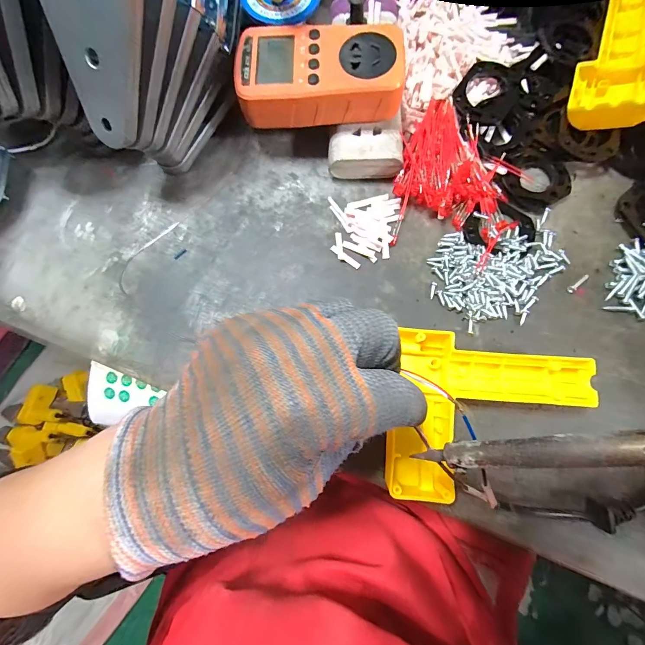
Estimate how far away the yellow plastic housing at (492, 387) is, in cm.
23.3
